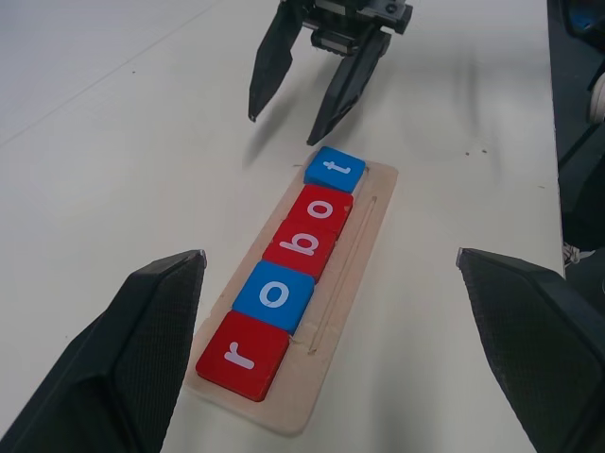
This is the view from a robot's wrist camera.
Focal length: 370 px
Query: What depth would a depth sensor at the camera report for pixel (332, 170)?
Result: 0.232 m.
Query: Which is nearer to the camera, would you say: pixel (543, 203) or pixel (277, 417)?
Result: Pixel (277, 417) is nearer the lens.
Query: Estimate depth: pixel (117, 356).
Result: I'd estimate 0.060 m.
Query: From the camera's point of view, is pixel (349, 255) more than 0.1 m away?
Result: yes
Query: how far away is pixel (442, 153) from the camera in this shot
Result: That's 0.253 m.
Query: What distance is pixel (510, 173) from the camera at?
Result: That's 0.241 m.
